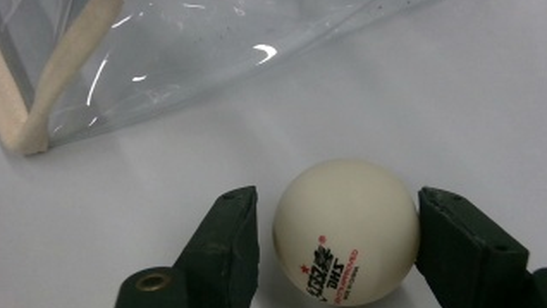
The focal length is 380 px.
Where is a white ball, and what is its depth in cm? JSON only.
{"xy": [346, 221], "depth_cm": 7.6}
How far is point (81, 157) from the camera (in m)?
0.13
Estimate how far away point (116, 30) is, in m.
0.15
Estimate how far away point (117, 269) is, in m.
0.11
